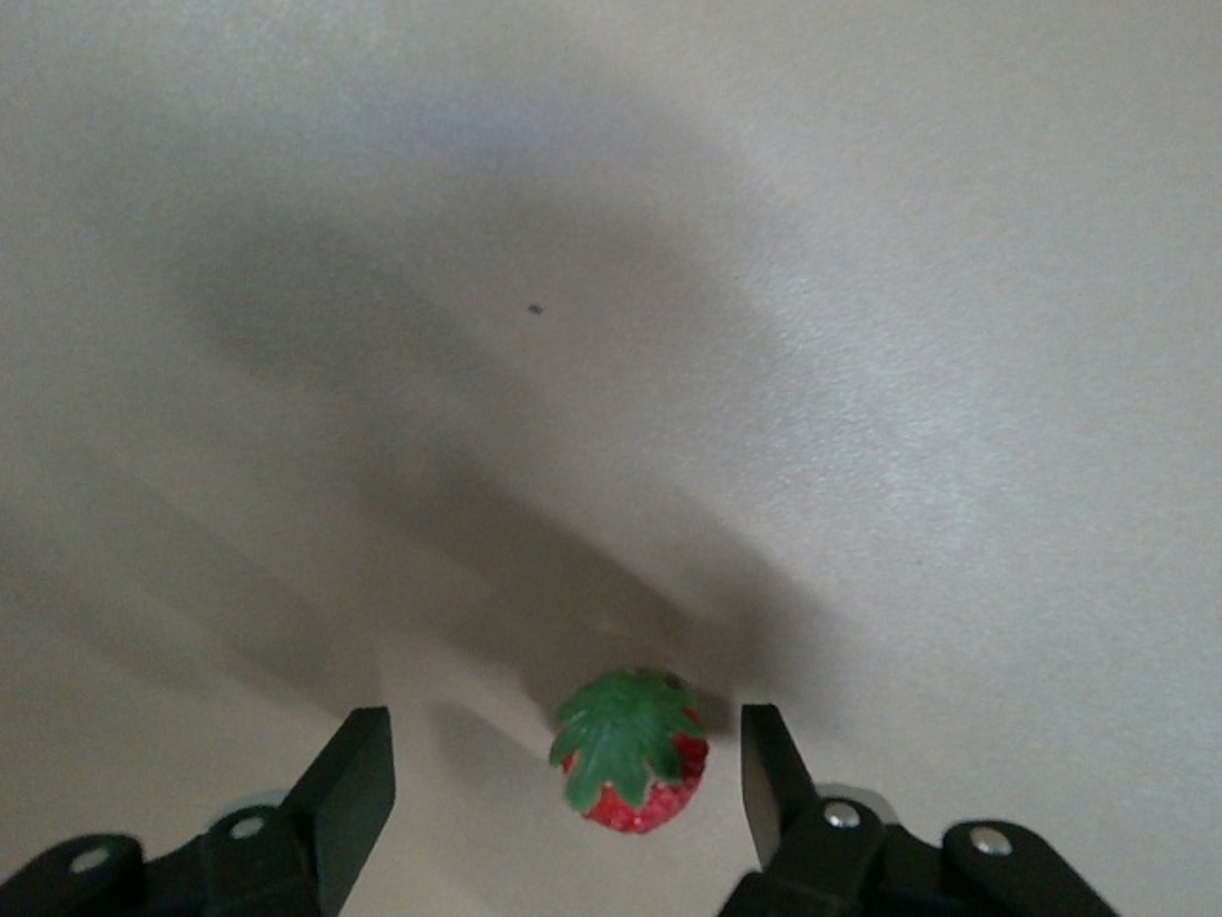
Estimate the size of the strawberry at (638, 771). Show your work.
True span ≈ 2.9 cm
Endpoints: (599, 679), (660, 823)
Span in the image = sqrt((660 - 599)^2 + (823 - 679)^2) = 156 px
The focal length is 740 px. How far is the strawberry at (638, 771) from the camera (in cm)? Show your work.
Depth = focal length * true span / span in the image = 740 * 2.9 / 156 = 13.8 cm
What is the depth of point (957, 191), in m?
0.136
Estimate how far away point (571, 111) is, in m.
0.135
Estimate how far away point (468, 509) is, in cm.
15.3
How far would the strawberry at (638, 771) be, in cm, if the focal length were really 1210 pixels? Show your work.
Depth = focal length * true span / span in the image = 1210 * 2.9 / 156 = 22.5 cm
